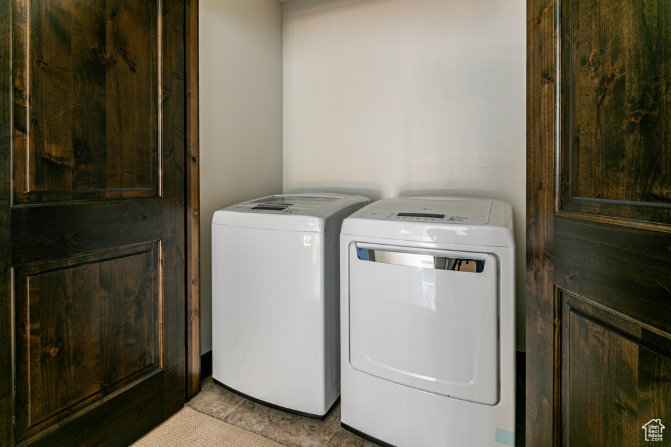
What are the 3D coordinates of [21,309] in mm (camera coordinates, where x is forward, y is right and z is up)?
(1055, -1012, -279)

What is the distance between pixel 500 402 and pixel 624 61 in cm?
109

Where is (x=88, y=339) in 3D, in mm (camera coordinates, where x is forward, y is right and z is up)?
(1244, -938, -443)

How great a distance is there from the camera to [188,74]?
1.62 m

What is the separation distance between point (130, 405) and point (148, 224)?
2.53 ft

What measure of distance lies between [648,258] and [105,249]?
1633mm

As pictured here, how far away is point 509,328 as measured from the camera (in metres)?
1.16

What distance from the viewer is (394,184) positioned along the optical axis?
2086 mm

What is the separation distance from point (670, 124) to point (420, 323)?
916 millimetres

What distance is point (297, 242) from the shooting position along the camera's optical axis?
1466mm

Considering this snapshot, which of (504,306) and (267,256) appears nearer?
(504,306)

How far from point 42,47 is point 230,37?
1058 mm

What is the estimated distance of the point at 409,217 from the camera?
4.35 ft

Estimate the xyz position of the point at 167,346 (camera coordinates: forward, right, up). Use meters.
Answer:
(1.55, -0.80, -0.59)

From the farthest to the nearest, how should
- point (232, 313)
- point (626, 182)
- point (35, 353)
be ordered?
point (232, 313) → point (35, 353) → point (626, 182)

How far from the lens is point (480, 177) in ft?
6.10

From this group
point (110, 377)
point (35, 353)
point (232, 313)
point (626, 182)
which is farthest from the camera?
point (232, 313)

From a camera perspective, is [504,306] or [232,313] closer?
[504,306]

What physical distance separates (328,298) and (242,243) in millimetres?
497

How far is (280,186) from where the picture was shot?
2.44 metres

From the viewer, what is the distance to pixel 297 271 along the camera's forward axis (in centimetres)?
147

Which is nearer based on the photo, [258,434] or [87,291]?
[87,291]

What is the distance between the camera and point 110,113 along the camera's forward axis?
129cm
